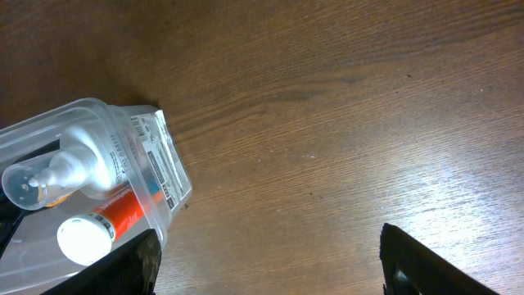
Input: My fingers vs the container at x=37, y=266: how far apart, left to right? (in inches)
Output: Left: 12.2 in
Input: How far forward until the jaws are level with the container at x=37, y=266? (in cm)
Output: About 18.9 cm
